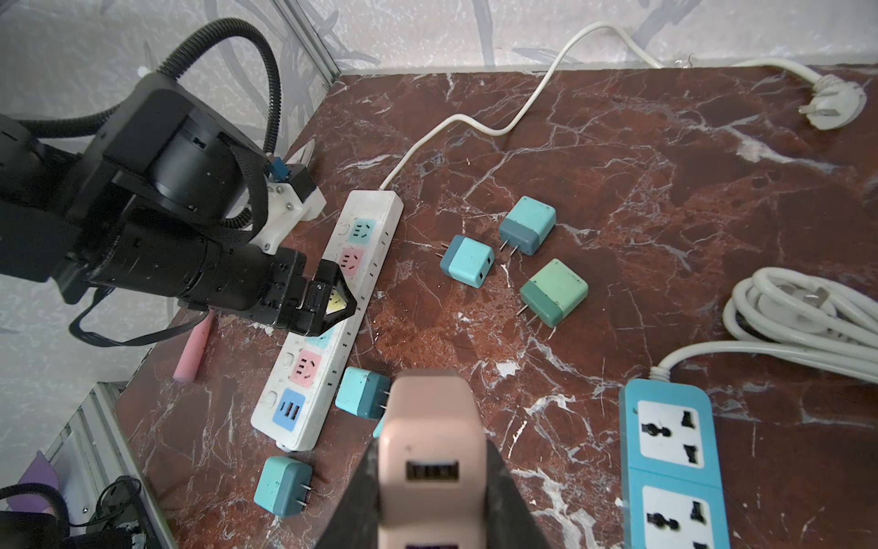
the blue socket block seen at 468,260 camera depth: 12.8in
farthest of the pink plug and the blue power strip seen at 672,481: the pink plug
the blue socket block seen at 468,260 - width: 2.0in
